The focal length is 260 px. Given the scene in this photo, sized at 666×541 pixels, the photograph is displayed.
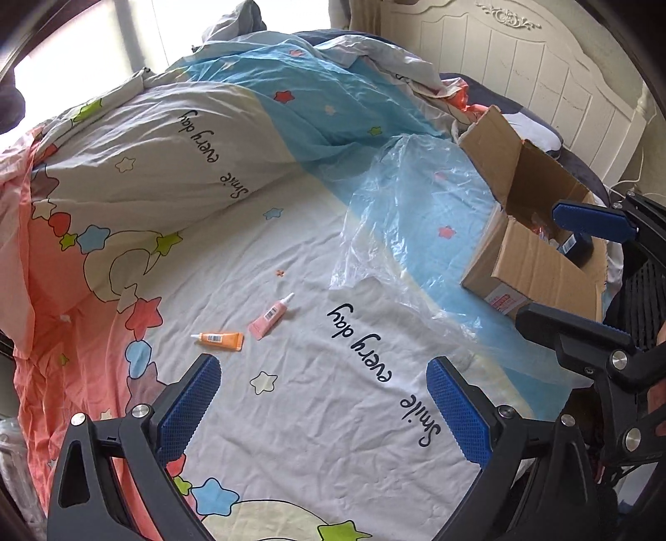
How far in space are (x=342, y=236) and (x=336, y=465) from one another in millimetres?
317

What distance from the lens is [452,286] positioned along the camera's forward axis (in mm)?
339

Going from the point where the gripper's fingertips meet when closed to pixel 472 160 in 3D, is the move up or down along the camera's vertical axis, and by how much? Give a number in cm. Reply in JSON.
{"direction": "up", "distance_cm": 15.9}

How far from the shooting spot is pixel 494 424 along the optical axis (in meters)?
0.06

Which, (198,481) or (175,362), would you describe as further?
(175,362)

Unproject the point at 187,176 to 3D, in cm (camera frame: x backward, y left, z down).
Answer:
(-34.8, 22.1, -17.7)

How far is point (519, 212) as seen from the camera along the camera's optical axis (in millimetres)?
387

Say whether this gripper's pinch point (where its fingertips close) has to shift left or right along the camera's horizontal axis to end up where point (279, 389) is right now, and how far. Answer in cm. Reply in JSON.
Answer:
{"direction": "left", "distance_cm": 5.1}

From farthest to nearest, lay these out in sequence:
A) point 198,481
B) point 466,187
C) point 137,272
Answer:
1. point 466,187
2. point 137,272
3. point 198,481

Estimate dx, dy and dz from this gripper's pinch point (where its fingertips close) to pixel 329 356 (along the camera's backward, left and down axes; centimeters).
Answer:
(-17.0, -0.8, 5.2)

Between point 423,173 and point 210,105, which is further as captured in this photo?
point 423,173

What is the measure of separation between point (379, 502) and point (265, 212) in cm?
46.7

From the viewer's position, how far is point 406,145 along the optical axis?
1.400ft

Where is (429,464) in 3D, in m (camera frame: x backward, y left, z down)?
(-0.225, -0.124, 0.209)

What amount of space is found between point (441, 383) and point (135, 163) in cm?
46.6

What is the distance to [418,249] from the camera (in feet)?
1.22

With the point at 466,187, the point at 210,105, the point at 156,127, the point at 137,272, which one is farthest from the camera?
the point at 466,187

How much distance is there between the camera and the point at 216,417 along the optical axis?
266 millimetres

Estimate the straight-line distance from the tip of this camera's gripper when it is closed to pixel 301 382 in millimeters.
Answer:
178

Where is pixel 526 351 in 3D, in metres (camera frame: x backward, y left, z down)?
(-0.274, -0.294, 0.096)

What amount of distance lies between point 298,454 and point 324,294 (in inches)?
8.19

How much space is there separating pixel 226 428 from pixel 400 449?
20.6 cm

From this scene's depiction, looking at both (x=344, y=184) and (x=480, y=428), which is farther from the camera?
(x=344, y=184)

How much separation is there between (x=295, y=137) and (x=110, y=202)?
0.34 meters

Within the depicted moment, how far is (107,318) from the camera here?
1.105ft

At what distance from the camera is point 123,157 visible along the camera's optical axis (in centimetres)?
27.8

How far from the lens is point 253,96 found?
13.43 inches
